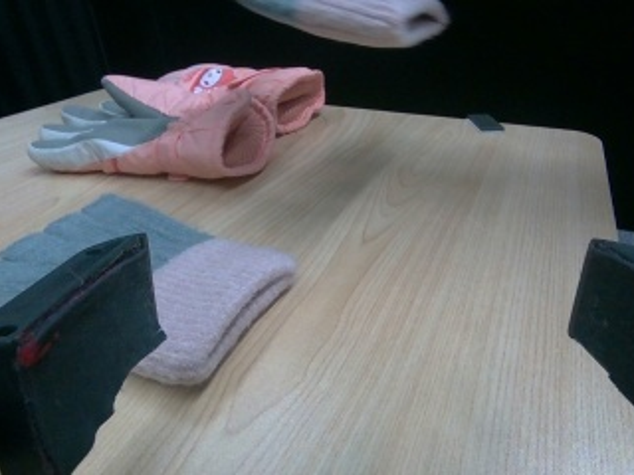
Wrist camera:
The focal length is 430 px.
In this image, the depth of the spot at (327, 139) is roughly 38.5 cm.
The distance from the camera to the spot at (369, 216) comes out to 26.6 cm.
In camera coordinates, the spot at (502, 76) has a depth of 53.7 cm.
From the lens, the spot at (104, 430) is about 14.7 cm away.
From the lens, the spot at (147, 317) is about 9.2 cm away.
